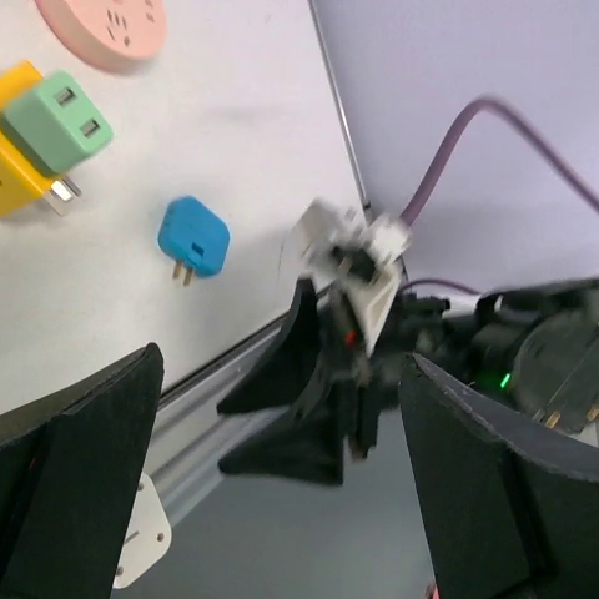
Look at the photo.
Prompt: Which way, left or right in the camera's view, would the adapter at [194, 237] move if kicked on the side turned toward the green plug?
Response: right

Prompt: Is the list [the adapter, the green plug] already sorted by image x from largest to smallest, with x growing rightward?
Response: yes

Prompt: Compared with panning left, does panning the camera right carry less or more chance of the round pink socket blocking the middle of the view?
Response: less

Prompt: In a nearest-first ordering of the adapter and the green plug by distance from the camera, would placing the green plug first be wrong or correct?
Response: correct

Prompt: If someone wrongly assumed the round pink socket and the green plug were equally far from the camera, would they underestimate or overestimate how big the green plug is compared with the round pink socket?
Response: overestimate

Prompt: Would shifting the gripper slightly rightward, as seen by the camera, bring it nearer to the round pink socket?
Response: no

